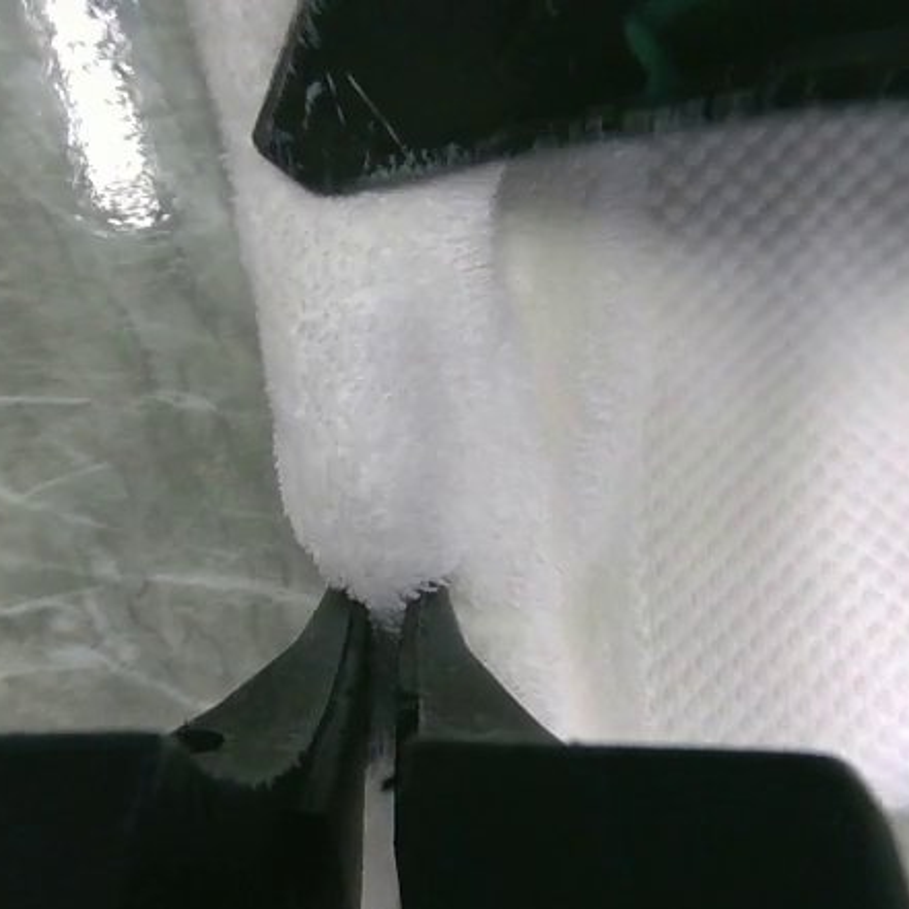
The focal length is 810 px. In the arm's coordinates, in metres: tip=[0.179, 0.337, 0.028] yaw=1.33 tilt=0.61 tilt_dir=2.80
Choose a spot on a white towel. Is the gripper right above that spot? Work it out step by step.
White towel: pixel (703, 400)
Going straight down, the gripper lands at: (391, 580)
Gap right in the picture ≈ 0.056 m
Gap up in the picture ≈ 0.034 m
Picture right, in the arm's axes = (cos(yaw), sin(yaw)) = (cos(1.33), sin(1.33)) = (0.238, 0.971)
Picture up, in the arm's axes = (-sin(yaw), cos(yaw)) = (-0.971, 0.238)
Move = gap right × picture right + gap up × picture up = 0.056 × (0.238, 0.971) + 0.034 × (-0.971, 0.238) = (-0.020, 0.062) m
Goal = tip + move = (0.179, 0.337) + (-0.020, 0.062) = (0.159, 0.399) m
Distance to move = √((-0.020)² + 0.062²) = 0.065 m
Lined up (within 0.02 m)? 0.065 ≥ 0.02, so no
